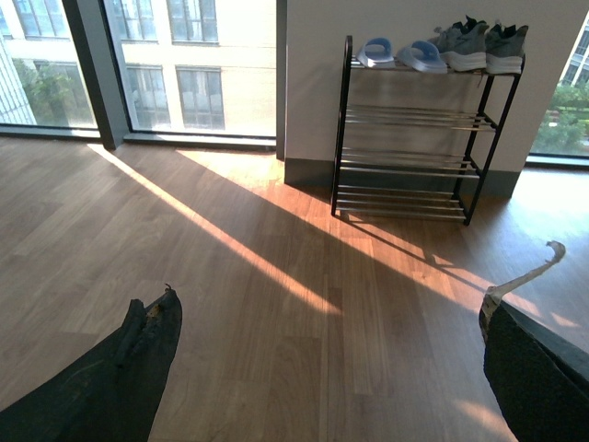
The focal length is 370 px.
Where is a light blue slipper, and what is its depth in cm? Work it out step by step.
Position in the image: (420, 55)
Endpoints: (397, 53), (440, 58)
Span in the image = √((440 − 397)² + (58 − 53)²) = 43 px
Real span ≈ 12.2 cm
Depth = focal length × real span / span in the image = 370 × 12.2 / 43 = 105.0 cm
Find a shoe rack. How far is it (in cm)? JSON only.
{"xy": [443, 206], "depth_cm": 129.7}
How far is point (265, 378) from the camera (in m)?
0.721
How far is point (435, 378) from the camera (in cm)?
73.2
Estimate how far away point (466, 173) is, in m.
1.328
